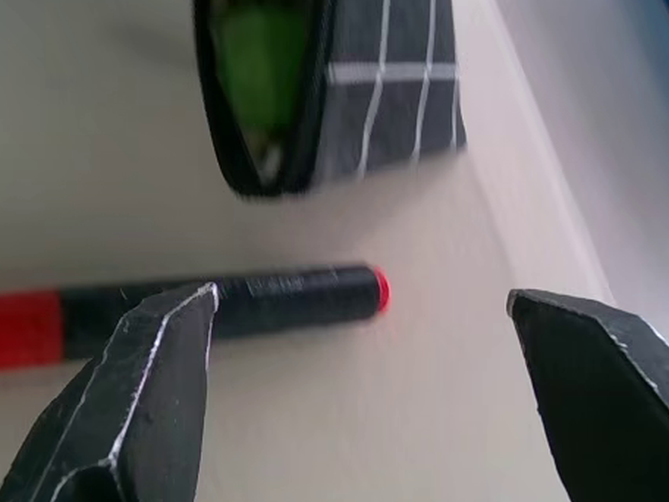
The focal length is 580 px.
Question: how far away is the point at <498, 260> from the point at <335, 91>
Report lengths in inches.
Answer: approx. 5 in

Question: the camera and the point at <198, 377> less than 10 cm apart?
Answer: yes

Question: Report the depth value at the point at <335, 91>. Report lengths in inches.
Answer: approx. 5 in

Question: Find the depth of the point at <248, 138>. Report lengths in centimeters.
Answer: approx. 14 cm

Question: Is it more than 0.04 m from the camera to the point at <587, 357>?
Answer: yes

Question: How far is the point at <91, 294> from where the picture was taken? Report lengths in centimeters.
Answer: approx. 14 cm

